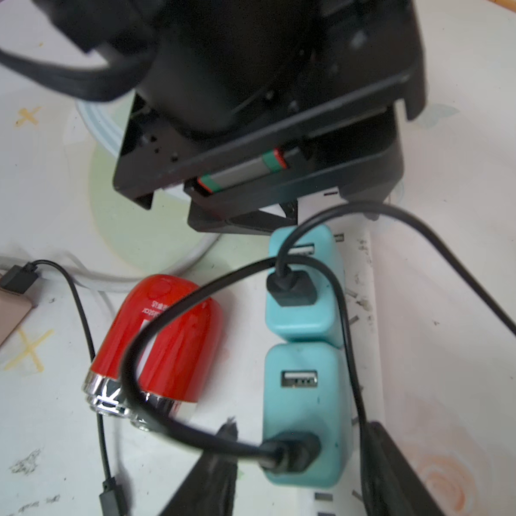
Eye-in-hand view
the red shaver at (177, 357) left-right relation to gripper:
Left
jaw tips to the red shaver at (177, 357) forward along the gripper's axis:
4.8 cm
